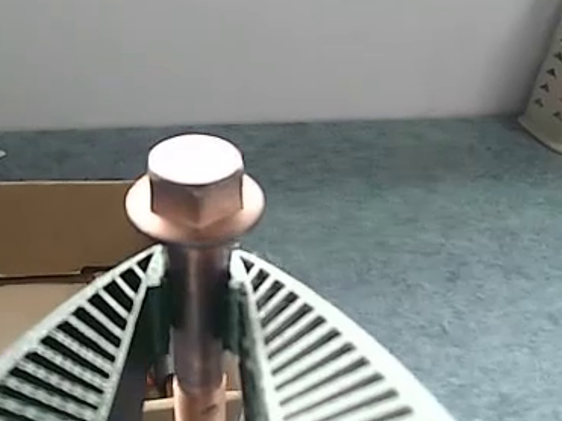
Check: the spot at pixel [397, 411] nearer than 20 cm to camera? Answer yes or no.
yes
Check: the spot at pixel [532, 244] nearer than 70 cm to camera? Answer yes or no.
yes
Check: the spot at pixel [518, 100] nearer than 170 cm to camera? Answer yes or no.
yes
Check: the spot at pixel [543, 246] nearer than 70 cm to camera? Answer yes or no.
yes
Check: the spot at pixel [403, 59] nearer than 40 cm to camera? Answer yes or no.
no
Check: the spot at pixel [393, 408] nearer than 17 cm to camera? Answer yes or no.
yes
